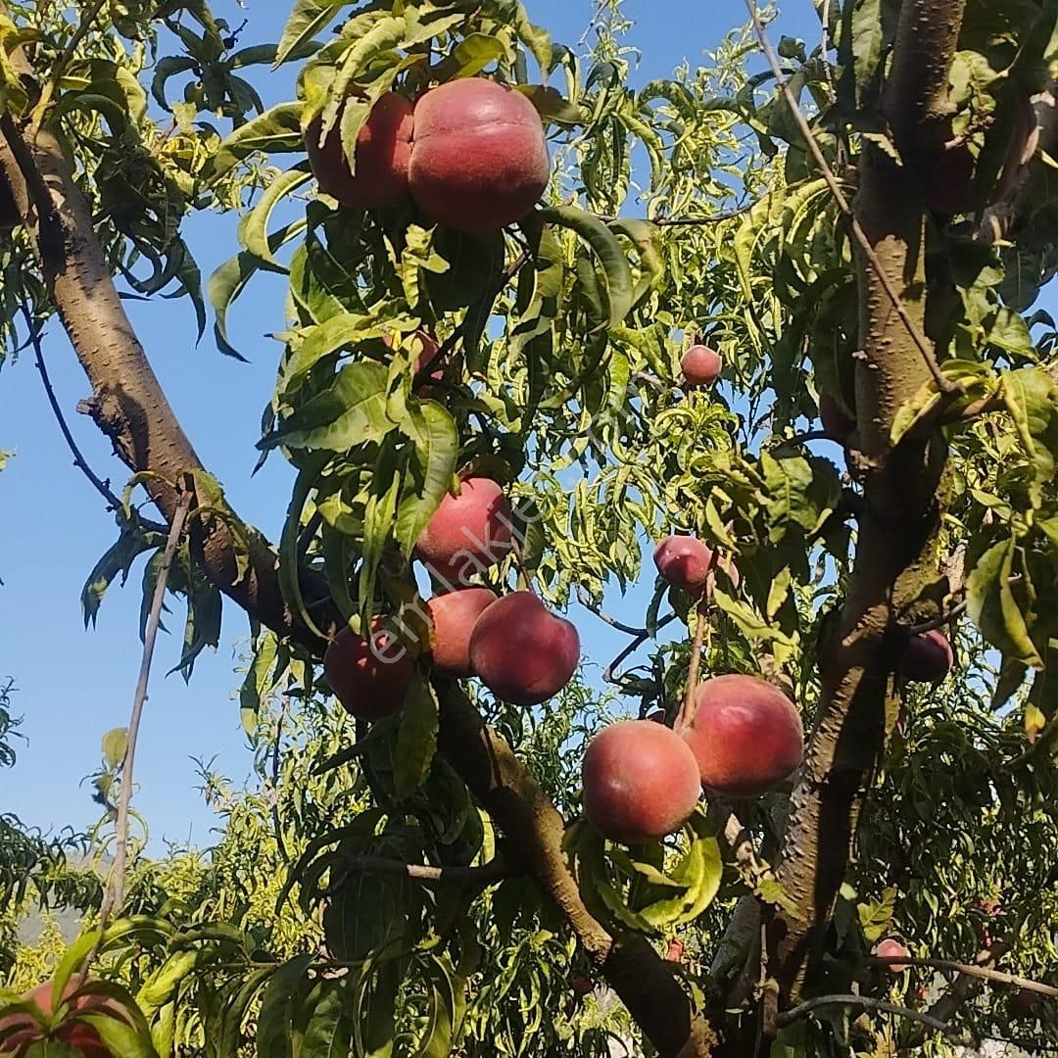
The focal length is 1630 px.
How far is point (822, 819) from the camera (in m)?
1.086
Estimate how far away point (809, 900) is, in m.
1.097
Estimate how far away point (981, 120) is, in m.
0.915
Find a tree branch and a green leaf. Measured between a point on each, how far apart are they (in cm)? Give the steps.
Tree branch: at (136, 717), depth ≈ 80.3 cm
Green leaf: at (426, 468), depth ≈ 85.8 cm
Offset across the image ≈ 18.7 cm
Depth offset = 85.8 - 80.3 = 5.5 cm
Straight-line distance = √(offset across the image² + depth offset²) = √(18.7² + 5.5²) = 19.5 cm
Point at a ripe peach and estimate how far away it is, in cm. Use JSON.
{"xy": [477, 155], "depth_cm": 86.6}
